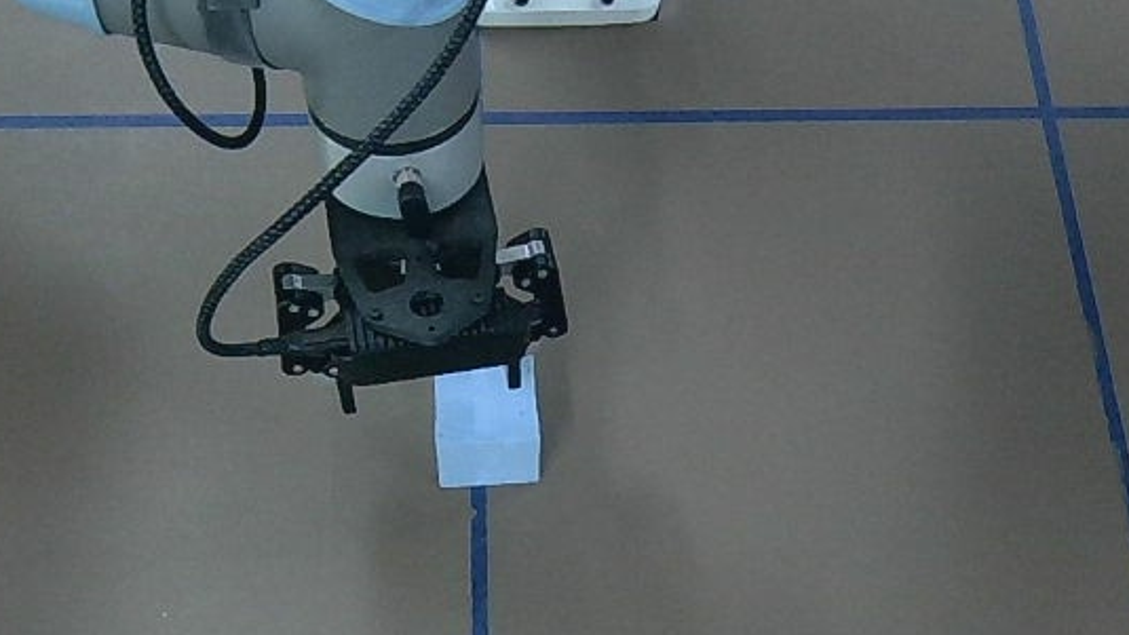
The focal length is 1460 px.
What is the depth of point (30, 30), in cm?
101.0
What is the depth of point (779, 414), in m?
0.917
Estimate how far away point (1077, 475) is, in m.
0.903
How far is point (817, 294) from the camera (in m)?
0.959
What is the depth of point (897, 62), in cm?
103.5
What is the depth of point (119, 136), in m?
0.974
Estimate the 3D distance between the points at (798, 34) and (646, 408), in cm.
32.7
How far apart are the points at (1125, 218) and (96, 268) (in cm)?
68.4
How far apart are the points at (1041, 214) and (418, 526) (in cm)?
47.1
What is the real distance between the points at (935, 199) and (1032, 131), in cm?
9.4
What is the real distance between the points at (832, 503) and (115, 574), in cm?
42.9
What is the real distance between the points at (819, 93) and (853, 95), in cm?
2.3
